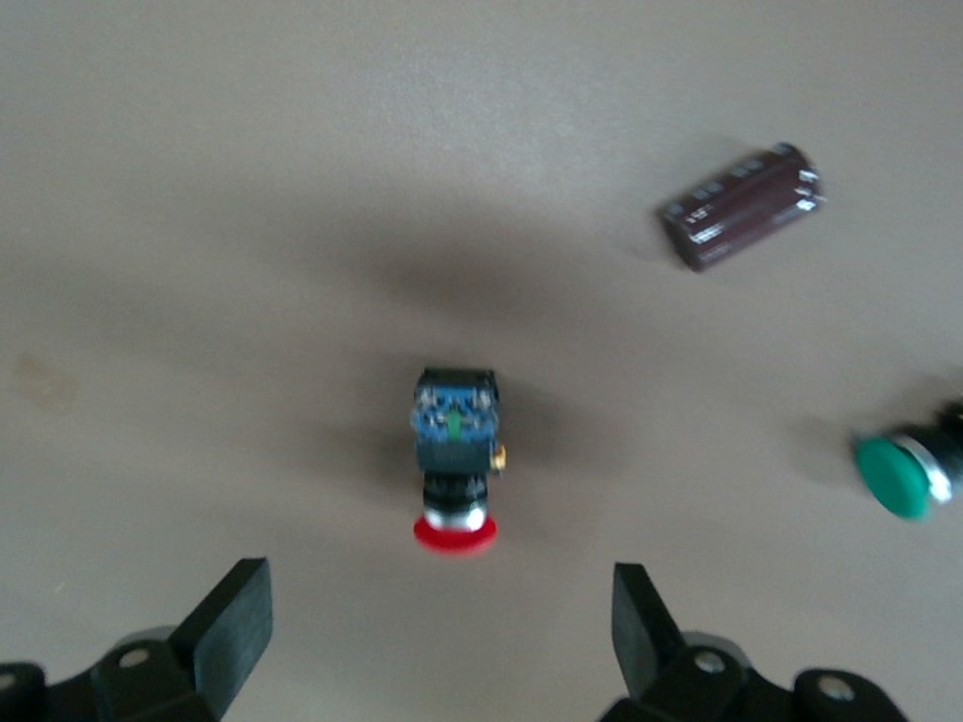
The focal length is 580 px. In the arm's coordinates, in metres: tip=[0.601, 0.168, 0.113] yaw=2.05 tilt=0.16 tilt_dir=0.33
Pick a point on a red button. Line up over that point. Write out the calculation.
Red button: pixel (455, 471)
Going straight down, the gripper lands at: (462, 451)
Offset right in the picture ≈ -0.004 m
Offset up in the picture ≈ -0.009 m
Picture right, in the arm's axes = (cos(yaw), sin(yaw)) = (cos(2.05), sin(2.05)) = (-0.461, 0.887)
Picture up, in the arm's axes = (-sin(yaw), cos(yaw)) = (-0.887, -0.461)
Move = offset right × picture right + offset up × picture up = -0.004 × (-0.461, 0.887) + (-0.009) × (-0.887, -0.461) = (0.010, 0.001) m
New position = tip + move = (0.601, 0.168) + (0.010, 0.001) = (0.611, 0.169) m
Length of the move = √(0.010² + 0.001²) = 0.010 m
Already lined up (within 0.02 m)? 0.010 < 0.02, so yes
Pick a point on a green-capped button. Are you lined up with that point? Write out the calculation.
Green-capped button: pixel (902, 474)
Going straight down, the gripper lands at: (462, 451)
Offset right in the picture ≈ 0.191 m
Offset up in the picture ≈ -0.014 m
Picture right, in the arm's axes = (cos(yaw), sin(yaw)) = (cos(2.05), sin(2.05)) = (-0.461, 0.887)
Picture up, in the arm's axes = (-sin(yaw), cos(yaw)) = (-0.887, -0.461)
Move = offset right × picture right + offset up × picture up = 0.191 × (-0.461, 0.887) + (-0.014) × (-0.887, -0.461) = (-0.076, 0.176) m
New position = tip + move = (0.601, 0.168) + (-0.076, 0.176) = (0.525, 0.344) m
Length of the move = √((-0.076)² + 0.176²) = 0.192 m
Lined up (within 0.02 m)? 0.192 ≥ 0.02, so no
